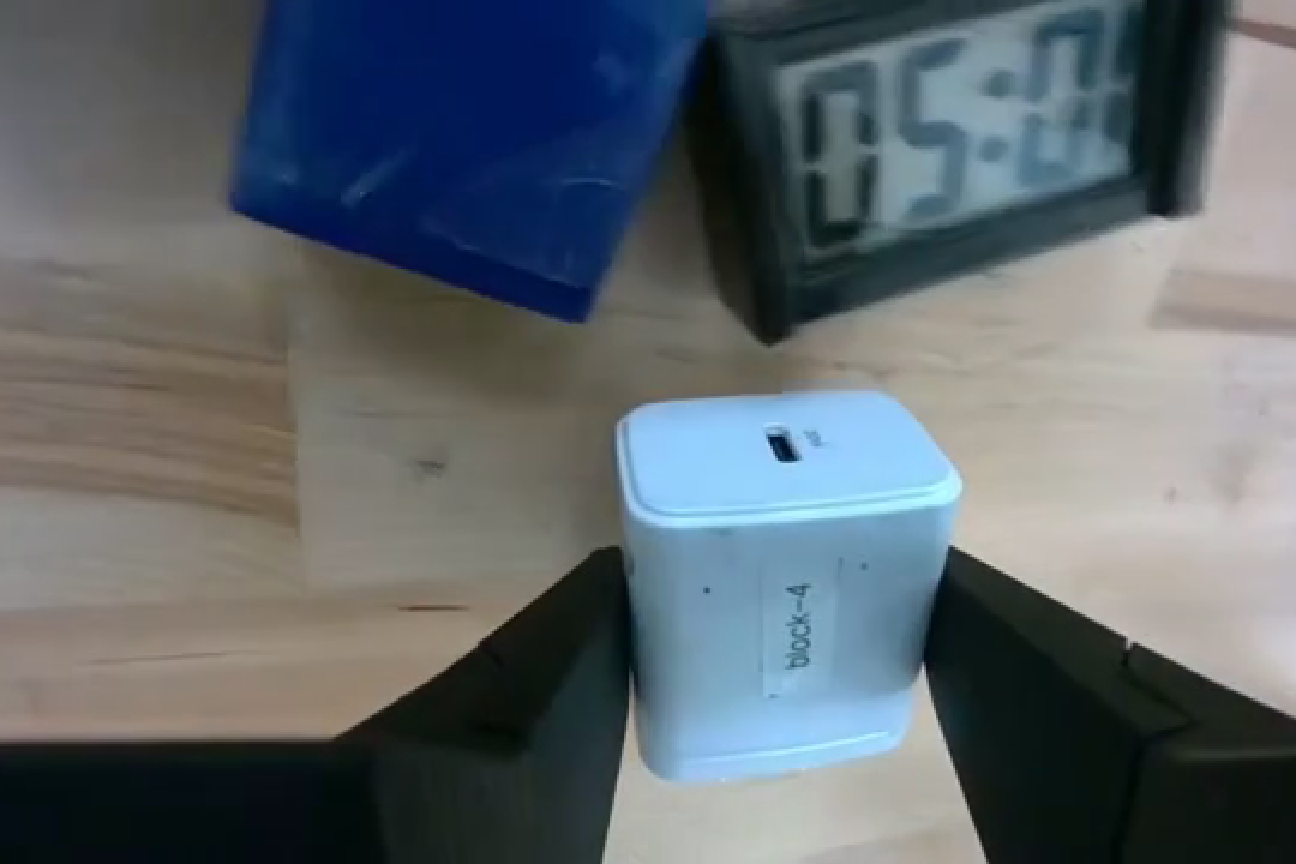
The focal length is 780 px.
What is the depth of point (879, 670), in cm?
9.5
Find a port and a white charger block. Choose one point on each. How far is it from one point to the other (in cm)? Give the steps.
Port: at (778, 433), depth ≈ 9.4 cm
White charger block: at (788, 490), depth ≈ 8.3 cm
Offset in the image plane ≈ 0.6 cm
Depth offset = 9.4 - 8.3 = 1.1 cm
Straight-line distance = sqrt(offset in the image plane^2 + depth offset^2) = sqrt(0.6^2 + 1.1^2) = 1.3 cm
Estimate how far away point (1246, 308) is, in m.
0.132
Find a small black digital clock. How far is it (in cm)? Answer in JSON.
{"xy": [932, 135], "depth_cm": 8.3}
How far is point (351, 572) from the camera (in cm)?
10.1
